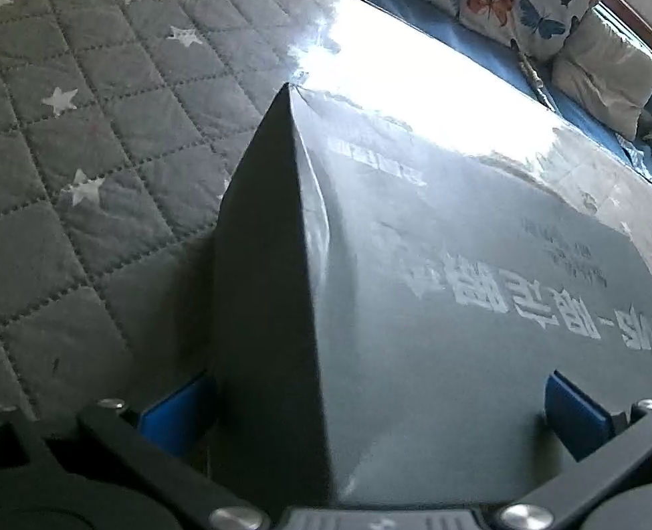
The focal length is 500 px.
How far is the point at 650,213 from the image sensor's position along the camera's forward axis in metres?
0.602

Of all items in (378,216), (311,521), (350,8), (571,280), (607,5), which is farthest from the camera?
(607,5)

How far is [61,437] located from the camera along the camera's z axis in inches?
3.33

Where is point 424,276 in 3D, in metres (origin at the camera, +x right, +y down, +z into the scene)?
(0.031, 0.003, 0.155)

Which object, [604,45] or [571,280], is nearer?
[571,280]

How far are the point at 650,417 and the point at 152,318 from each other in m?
0.183

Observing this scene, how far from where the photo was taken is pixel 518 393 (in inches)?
5.61

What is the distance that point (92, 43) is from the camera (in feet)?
0.887

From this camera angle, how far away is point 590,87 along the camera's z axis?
69.59 inches

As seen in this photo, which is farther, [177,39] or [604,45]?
[604,45]

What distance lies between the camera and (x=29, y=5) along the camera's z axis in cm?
26.0

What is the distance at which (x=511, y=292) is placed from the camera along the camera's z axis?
17.1 cm

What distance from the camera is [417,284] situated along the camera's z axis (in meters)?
0.151

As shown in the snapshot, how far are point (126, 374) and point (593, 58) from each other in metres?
2.124

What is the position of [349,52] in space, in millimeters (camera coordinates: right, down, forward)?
(17, -184, 406)

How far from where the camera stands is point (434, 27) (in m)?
1.448

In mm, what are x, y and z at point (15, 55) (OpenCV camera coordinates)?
(-188, -121, 236)

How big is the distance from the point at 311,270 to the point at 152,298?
0.337 feet

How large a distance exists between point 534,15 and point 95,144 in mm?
1862

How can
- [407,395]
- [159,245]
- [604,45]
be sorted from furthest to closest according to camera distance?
[604,45] > [159,245] > [407,395]

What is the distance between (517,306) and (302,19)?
339mm

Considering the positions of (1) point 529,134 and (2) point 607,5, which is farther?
(2) point 607,5

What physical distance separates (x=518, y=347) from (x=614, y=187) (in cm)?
53.0
